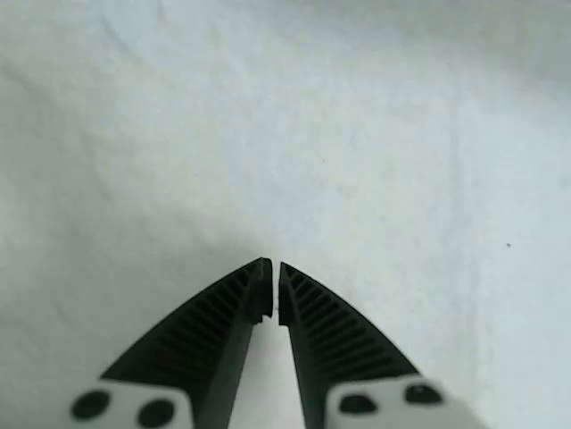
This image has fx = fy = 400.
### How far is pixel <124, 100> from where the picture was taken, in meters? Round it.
About 0.14 m.

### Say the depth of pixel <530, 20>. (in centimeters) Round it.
About 15 cm.

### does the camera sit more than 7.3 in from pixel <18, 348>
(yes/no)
No.

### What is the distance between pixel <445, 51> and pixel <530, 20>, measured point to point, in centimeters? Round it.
About 3 cm.

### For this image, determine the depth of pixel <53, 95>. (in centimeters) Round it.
About 14 cm.

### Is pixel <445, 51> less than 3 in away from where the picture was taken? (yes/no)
No.

